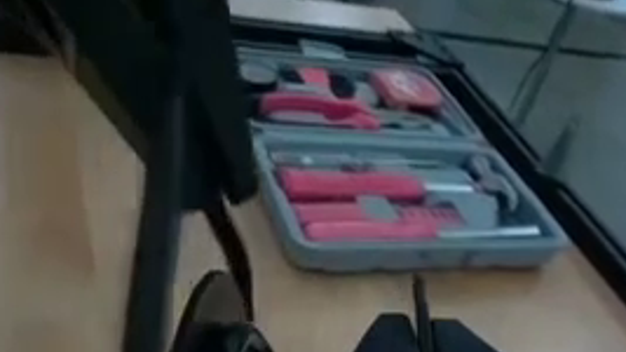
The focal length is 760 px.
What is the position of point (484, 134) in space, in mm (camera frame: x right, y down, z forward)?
(150, -35, 664)

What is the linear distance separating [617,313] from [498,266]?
0.087 meters

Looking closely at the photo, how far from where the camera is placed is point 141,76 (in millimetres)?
143

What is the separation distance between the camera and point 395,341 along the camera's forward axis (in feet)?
0.308

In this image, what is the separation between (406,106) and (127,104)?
505 millimetres

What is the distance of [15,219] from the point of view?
0.437 metres

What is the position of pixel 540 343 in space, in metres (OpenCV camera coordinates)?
(0.140, 0.103, 0.457)

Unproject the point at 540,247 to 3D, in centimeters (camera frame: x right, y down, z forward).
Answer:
(15.4, 4.8, 50.5)

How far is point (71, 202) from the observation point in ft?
1.511

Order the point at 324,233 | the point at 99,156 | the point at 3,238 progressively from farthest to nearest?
1. the point at 99,156
2. the point at 324,233
3. the point at 3,238

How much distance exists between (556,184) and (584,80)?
2.787 m

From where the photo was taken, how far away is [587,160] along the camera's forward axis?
2.537 meters

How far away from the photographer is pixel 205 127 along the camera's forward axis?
145 mm

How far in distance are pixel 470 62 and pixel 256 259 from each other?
2.690 m

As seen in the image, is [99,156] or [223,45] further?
[99,156]

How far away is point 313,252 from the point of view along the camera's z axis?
44.5 cm

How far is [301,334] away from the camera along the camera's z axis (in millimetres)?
414

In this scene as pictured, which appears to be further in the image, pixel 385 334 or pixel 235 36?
pixel 235 36

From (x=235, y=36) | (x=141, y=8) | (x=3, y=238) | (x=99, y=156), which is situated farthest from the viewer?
(x=235, y=36)

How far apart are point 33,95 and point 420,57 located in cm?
35.8

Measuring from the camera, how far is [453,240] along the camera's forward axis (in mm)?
484

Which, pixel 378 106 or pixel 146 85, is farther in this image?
pixel 378 106

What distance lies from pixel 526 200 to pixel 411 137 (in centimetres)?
10.0
